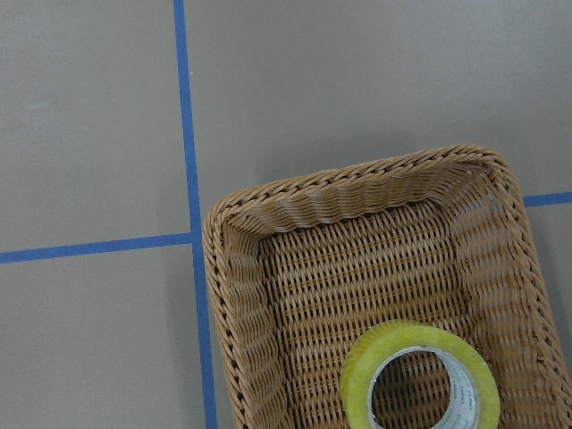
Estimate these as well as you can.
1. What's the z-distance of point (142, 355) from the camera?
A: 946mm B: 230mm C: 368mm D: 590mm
C: 368mm
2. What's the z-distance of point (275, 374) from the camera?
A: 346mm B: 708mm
A: 346mm
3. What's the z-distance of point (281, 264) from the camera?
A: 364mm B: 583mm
A: 364mm
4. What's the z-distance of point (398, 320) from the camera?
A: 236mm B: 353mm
B: 353mm
